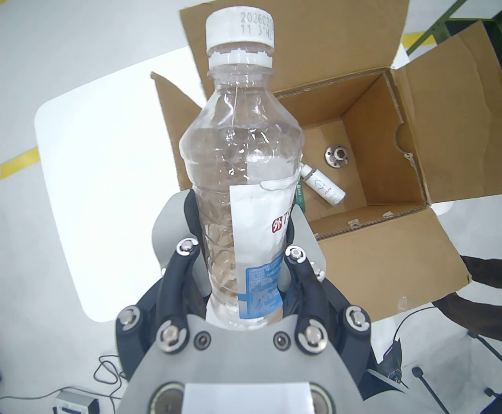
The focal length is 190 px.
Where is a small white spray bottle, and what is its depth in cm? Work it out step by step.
Pixel: (323, 189)
Edges: (314, 191), (327, 176)
Span in pixels = sqrt((327 - 314)**2 + (191 - 176)**2) = 20 px
Actual span ~ 4.2 cm
Distance = focal length * actual span / span in pixels = 190 * 4.2 / 20 = 39.9 cm
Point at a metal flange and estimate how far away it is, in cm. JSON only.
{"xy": [337, 155], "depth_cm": 42.7}
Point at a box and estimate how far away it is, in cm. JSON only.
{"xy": [392, 189], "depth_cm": 33.9}
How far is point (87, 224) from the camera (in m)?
0.447
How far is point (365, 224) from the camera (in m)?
0.281
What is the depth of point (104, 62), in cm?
106.2
